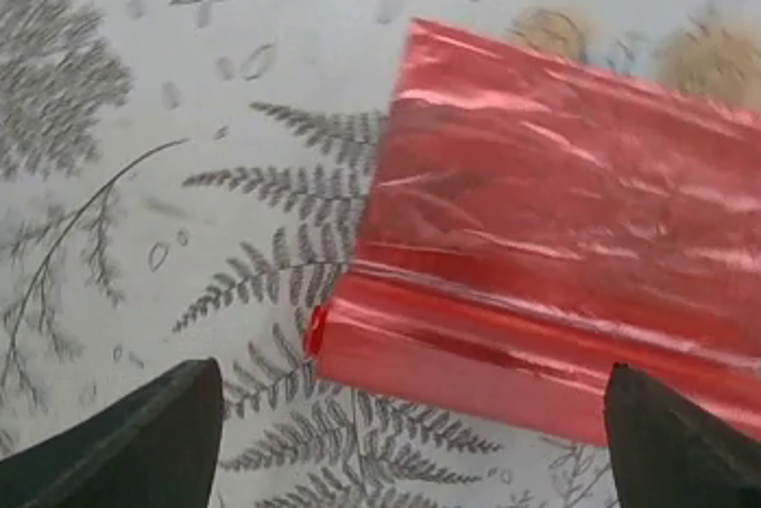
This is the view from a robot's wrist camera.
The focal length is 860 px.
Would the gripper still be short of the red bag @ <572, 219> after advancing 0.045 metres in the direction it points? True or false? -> true
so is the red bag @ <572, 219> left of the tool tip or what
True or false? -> false
